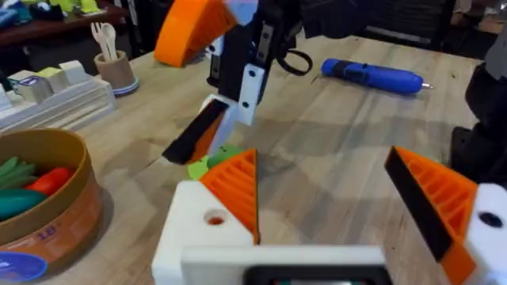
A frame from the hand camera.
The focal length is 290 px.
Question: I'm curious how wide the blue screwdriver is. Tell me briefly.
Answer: The blue screwdriver has a width of 1.7 inches.

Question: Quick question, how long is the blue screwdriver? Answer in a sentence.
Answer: The span of the blue screwdriver along its longest direction is 9.0 inches.

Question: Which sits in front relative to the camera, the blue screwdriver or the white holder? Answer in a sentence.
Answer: Comparing the blue screwdriver with the white holder, the nearer to the camera is the white holder.

